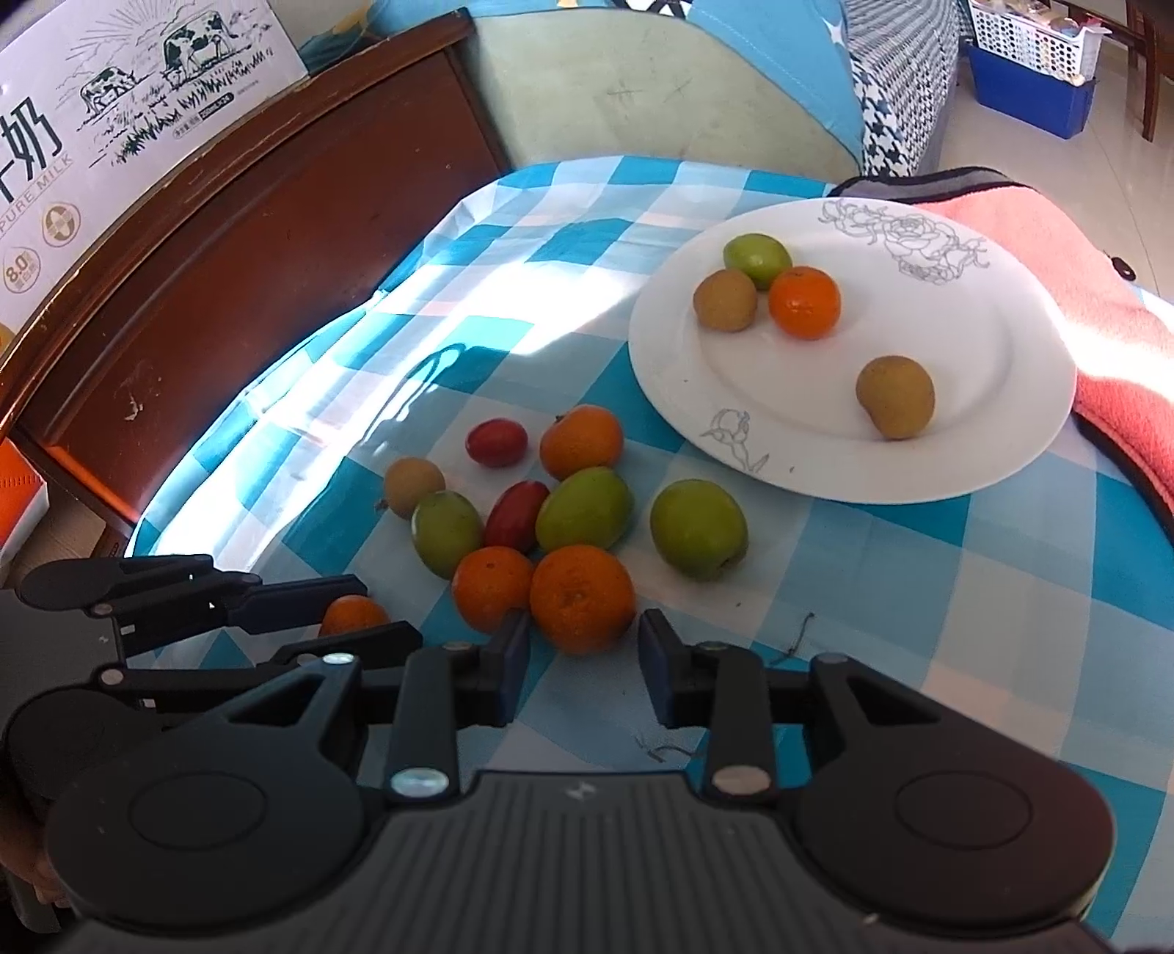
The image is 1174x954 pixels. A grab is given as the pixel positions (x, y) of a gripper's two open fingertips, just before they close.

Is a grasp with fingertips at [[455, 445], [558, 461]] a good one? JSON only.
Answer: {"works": true}

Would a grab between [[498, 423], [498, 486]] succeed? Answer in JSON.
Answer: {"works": true}

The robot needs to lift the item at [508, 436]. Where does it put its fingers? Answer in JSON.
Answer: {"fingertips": [[448, 445], [570, 454]]}

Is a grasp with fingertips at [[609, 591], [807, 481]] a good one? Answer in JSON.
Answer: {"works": false, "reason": "blocked"}

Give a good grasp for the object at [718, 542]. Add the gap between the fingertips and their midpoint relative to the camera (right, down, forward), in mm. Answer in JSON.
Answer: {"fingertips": [[664, 476], [753, 621]], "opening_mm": 65, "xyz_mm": [42, 16, 178]}

